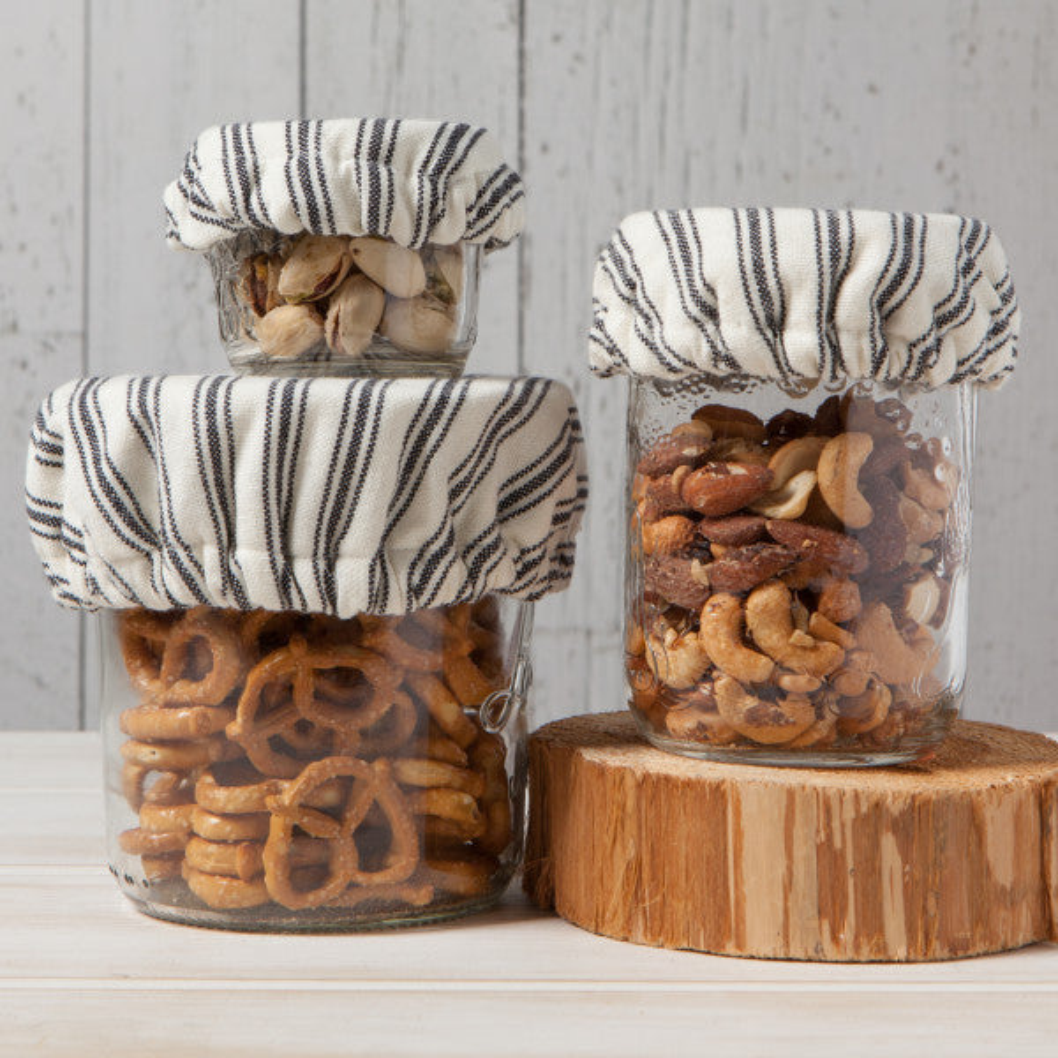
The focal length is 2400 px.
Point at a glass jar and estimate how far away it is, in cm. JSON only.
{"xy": [316, 762], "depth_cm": 58.1}
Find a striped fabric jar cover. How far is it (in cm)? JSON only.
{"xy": [307, 492], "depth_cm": 57.0}
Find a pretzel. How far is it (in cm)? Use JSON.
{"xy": [309, 704], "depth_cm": 58.3}
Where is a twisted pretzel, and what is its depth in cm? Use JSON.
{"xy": [337, 831], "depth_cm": 58.3}
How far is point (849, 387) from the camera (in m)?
0.59
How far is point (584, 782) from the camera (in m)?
0.61
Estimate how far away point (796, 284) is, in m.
0.56
